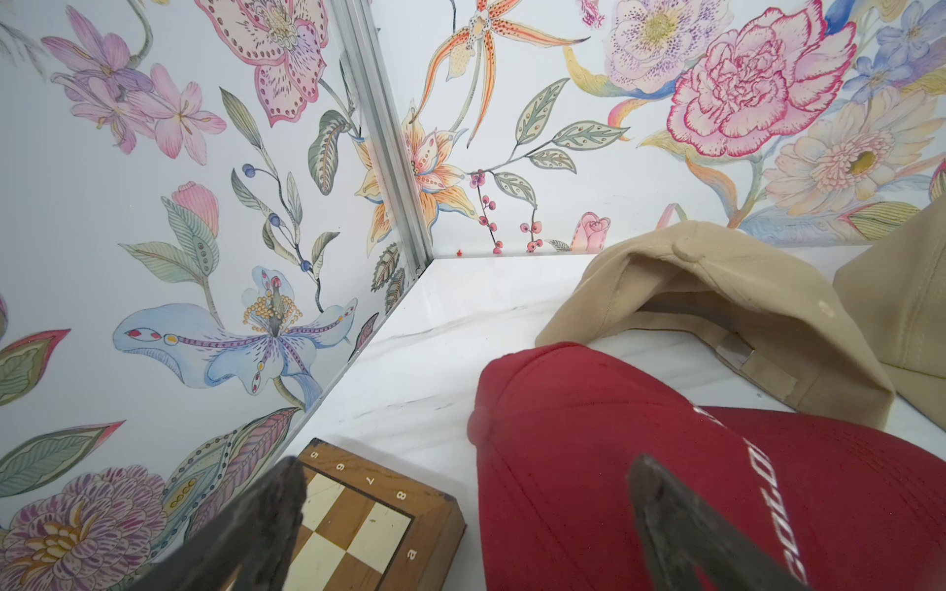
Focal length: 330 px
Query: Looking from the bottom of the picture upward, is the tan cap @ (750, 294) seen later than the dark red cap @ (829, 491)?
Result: Yes
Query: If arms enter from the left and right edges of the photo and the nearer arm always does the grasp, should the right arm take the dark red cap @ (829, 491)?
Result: Yes
